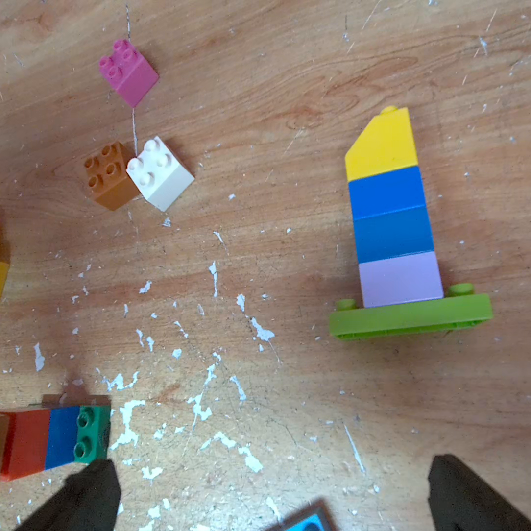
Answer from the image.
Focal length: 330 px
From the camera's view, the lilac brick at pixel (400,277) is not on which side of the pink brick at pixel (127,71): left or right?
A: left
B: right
A
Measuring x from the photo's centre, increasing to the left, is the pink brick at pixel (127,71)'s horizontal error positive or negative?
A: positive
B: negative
A
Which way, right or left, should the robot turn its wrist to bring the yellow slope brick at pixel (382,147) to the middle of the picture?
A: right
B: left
A
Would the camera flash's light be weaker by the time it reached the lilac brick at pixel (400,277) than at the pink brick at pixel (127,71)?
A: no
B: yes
A
